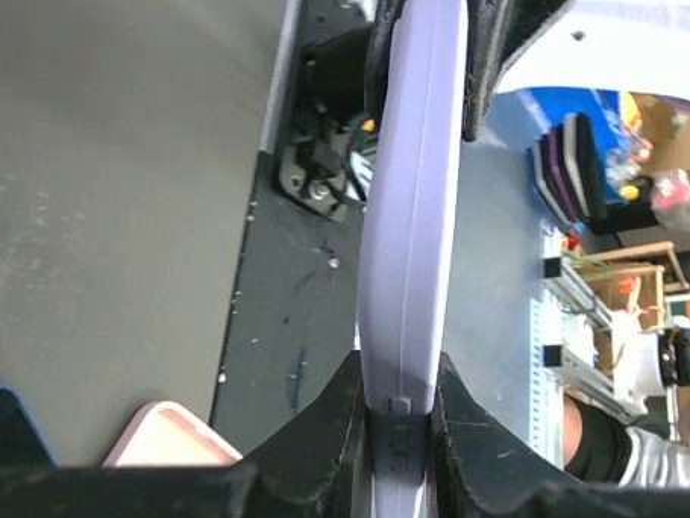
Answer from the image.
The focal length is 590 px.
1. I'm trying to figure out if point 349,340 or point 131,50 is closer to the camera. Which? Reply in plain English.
Point 131,50 is in front.
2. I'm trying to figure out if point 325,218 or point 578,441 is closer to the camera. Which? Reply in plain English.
Point 325,218 is in front.
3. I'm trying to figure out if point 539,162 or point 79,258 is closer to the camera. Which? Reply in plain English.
Point 79,258 is in front.
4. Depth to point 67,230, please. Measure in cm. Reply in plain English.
Depth: 28.8 cm.
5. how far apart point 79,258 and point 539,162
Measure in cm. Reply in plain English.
63.7 cm or so.
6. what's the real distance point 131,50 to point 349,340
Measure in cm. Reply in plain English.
That's roughly 23.3 cm.
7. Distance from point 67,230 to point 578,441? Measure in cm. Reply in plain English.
Around 80.0 cm.
